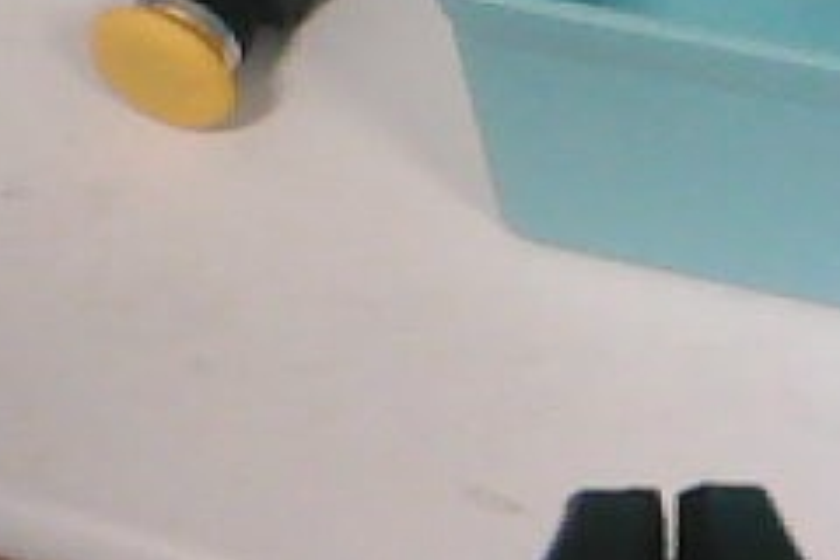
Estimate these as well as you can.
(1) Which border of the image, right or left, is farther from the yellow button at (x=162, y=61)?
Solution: right
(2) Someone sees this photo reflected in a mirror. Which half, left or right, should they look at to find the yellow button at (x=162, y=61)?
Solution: right
